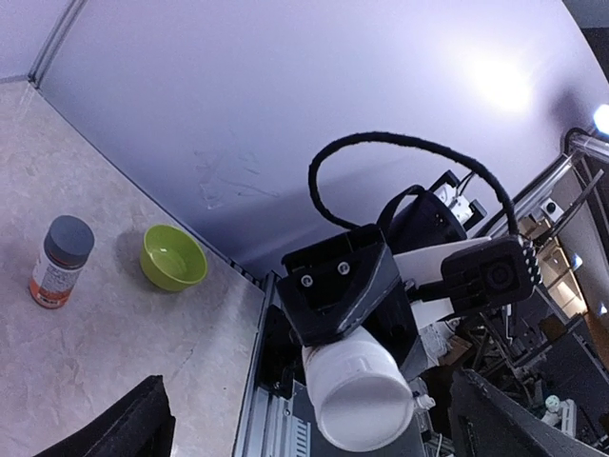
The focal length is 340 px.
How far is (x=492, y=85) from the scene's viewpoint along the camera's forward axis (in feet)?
1.85

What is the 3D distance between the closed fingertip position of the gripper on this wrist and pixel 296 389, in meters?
0.48

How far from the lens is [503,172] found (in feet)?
2.11

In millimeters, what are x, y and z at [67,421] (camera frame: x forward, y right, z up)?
(235, -236, -190)

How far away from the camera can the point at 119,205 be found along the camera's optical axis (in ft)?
1.70

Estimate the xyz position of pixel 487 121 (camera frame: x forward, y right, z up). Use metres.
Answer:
(0.599, 0.374, 0.221)

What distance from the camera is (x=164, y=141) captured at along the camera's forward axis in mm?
640

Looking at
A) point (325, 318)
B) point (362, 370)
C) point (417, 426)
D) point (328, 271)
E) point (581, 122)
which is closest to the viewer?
point (362, 370)

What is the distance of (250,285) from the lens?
660mm

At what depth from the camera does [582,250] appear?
3543 millimetres

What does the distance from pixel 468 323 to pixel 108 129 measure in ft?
12.39

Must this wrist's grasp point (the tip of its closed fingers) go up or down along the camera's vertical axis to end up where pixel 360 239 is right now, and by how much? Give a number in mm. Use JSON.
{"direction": "up", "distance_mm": 45}

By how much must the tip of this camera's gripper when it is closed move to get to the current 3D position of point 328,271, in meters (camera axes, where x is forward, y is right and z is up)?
(0.078, 0.011, 0.029)

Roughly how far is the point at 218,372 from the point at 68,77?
0.70 m

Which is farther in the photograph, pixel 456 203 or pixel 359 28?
pixel 359 28

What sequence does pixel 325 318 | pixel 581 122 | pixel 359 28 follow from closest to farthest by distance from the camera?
pixel 325 318 < pixel 359 28 < pixel 581 122

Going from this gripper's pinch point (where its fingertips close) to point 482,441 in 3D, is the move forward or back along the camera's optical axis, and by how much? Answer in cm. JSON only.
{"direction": "back", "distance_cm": 2.1}

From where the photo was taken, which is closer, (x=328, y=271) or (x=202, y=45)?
(x=328, y=271)

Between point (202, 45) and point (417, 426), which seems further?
point (417, 426)

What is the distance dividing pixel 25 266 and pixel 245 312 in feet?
1.24

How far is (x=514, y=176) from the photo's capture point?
64.5cm

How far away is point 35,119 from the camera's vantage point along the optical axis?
18.05 inches

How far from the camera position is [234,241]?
73.1 cm

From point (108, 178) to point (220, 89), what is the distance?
26.8 centimetres

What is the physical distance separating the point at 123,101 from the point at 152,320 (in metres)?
0.47

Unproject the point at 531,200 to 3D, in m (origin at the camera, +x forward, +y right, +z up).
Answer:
(0.641, 0.510, 0.065)

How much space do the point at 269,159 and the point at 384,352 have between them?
584 millimetres
